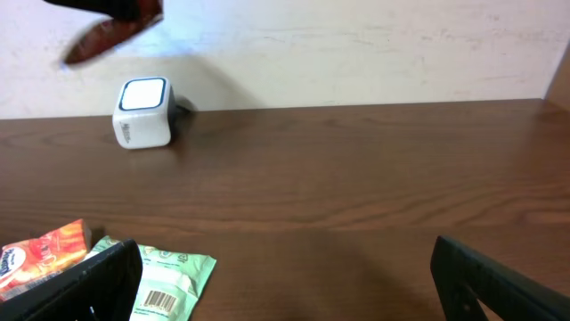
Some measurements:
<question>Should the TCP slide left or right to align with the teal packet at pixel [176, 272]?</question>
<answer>My answer: left.</answer>
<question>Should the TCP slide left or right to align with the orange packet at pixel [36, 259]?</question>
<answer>My answer: left.</answer>
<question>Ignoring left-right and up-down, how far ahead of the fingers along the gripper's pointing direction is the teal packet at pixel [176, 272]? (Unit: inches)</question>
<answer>Around 4.6 inches forward.</answer>
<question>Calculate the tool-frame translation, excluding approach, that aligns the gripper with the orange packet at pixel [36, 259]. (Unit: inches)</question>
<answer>Move the gripper 9.1 inches left and 4.9 inches down.</answer>
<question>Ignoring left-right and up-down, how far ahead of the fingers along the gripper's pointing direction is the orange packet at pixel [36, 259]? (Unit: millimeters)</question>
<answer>131 millimeters.</answer>
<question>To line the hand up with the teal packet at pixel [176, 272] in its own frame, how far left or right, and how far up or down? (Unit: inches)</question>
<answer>The alignment correction needed for the teal packet at pixel [176, 272] in the gripper frame is 3.7 inches left and 4.9 inches down.</answer>
